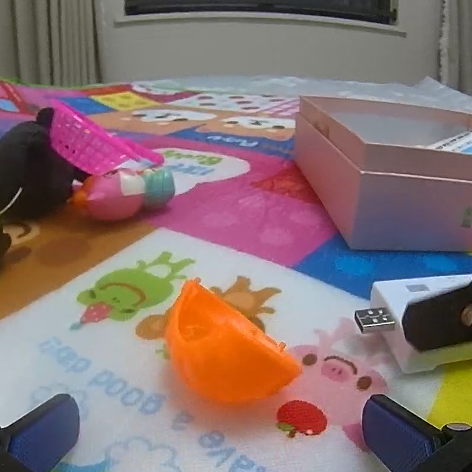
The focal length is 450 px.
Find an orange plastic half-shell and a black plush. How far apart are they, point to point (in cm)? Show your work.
Orange plastic half-shell: at (227, 356), depth ≈ 12.9 cm
Black plush: at (28, 169), depth ≈ 28.0 cm
Difference across the image ≈ 17.1 cm
Depth difference = 28.0 - 12.9 = 15.1 cm
Distance = √(difference across the image² + depth difference²) = √(17.1² + 15.1²) = 22.8 cm
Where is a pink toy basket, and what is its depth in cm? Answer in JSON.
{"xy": [93, 139], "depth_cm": 27.4}
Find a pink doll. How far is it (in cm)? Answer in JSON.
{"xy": [123, 193], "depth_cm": 27.6}
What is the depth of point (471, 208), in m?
0.247
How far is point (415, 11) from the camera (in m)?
1.849
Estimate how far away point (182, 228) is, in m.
0.288
